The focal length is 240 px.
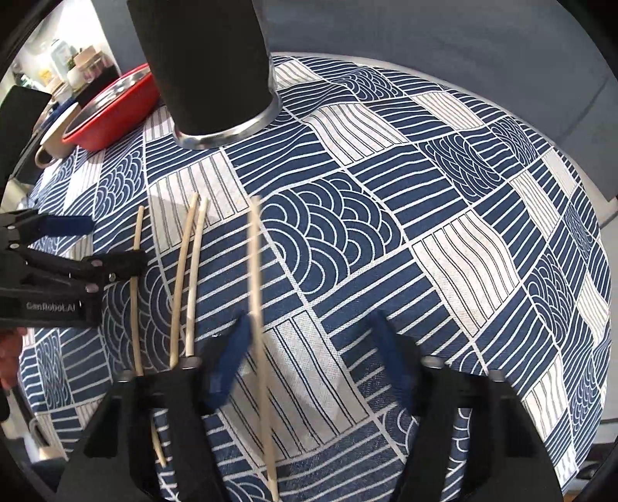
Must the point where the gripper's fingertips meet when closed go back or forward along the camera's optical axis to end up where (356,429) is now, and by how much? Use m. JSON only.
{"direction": "back", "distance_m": 0.028}

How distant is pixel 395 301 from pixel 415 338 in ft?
0.08

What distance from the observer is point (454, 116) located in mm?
205

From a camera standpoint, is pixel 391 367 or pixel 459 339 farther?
pixel 459 339

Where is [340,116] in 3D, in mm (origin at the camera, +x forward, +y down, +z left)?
(194, -132, -31)

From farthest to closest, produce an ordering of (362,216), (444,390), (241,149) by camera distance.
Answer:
1. (241,149)
2. (362,216)
3. (444,390)

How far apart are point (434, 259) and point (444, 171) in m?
0.09

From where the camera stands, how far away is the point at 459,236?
144 mm

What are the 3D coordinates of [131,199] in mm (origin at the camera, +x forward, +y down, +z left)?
(166, -52, 160)

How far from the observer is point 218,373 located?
0.07 metres

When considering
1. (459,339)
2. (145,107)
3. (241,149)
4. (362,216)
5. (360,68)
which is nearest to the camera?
(459,339)

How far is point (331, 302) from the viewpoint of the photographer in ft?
0.43

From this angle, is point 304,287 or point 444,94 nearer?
point 304,287

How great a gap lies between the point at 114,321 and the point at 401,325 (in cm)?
19.3

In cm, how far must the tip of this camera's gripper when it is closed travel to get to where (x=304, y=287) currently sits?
2.1

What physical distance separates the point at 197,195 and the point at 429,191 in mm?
175

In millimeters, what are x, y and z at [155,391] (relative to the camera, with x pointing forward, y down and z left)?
(61, 47, 53)

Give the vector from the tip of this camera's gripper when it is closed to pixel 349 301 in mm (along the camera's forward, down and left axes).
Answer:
(1, -12, -22)

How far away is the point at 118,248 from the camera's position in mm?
147

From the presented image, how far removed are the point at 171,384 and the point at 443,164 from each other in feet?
0.76

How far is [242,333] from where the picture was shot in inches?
3.88

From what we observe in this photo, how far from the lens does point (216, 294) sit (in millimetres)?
133

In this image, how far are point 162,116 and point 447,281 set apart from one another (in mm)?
342

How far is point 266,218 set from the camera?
152 millimetres

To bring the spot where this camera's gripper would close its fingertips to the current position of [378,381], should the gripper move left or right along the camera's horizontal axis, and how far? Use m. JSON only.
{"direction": "right", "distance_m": 0.037}

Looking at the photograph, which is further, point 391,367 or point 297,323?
point 297,323

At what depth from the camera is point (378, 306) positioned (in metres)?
0.13
